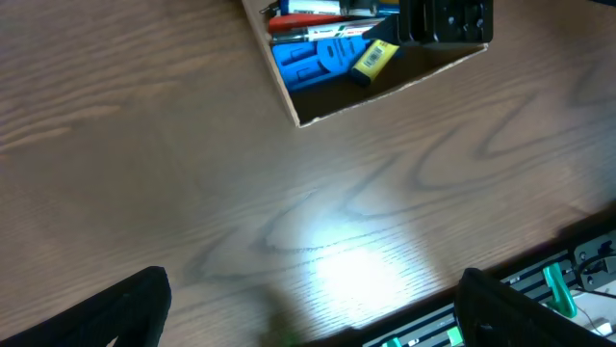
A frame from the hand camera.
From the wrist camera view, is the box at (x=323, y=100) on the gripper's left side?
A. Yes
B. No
B. No
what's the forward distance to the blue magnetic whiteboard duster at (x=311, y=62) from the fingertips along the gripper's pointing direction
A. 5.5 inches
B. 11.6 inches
B. 11.6 inches
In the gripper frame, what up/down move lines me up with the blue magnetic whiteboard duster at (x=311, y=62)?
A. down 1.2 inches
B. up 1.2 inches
B. up 1.2 inches
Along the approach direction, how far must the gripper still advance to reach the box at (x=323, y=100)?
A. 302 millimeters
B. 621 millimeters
A. 302 millimeters
